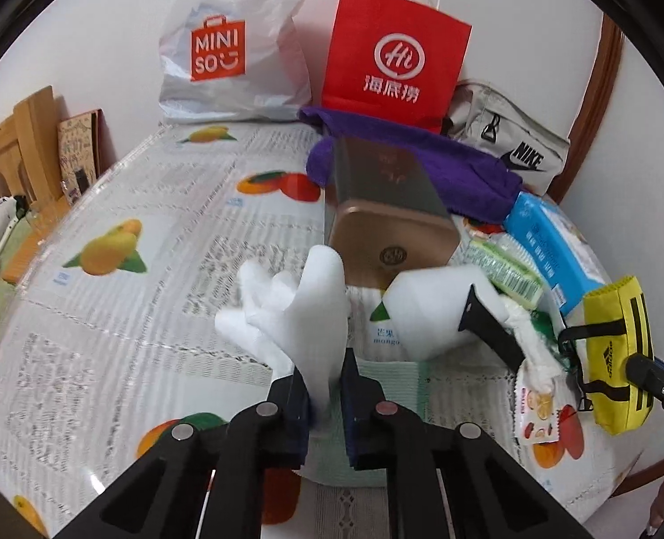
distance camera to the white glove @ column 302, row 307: 9.6 cm
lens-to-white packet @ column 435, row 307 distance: 14.5 cm
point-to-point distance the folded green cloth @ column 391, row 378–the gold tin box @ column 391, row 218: 8.8 cm
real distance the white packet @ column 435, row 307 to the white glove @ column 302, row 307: 8.4 cm
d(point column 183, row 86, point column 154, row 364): 40.3 cm
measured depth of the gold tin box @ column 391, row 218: 15.2 cm
